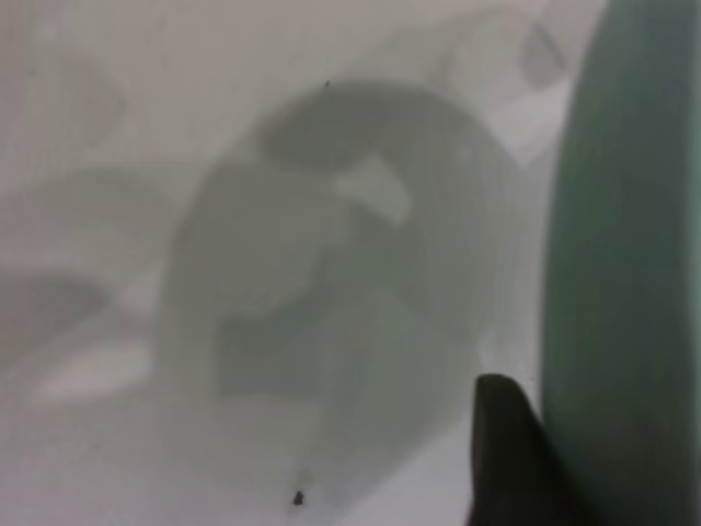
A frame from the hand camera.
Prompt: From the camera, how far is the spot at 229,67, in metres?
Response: Approx. 0.229 m

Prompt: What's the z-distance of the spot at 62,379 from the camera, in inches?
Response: Approx. 7.5 in

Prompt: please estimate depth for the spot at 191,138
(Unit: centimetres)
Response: Approx. 21.9 cm

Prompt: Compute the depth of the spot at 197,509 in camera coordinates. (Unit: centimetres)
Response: Approx. 20.8 cm

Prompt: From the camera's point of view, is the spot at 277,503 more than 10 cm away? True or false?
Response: True

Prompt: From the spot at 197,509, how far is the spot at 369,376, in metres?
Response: Approx. 0.074 m

